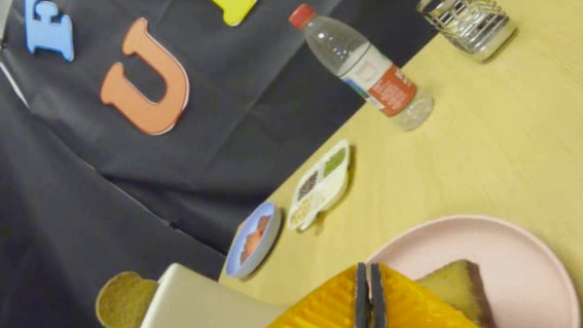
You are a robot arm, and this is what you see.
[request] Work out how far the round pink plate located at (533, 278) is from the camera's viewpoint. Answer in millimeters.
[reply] About 150 mm
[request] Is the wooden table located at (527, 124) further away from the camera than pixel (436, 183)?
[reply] Nope
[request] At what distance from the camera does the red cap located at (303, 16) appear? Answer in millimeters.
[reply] About 364 mm
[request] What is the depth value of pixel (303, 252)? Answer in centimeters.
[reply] About 48.4 cm
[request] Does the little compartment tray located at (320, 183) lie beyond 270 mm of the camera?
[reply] Yep
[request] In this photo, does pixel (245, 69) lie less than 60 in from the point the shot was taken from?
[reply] Yep
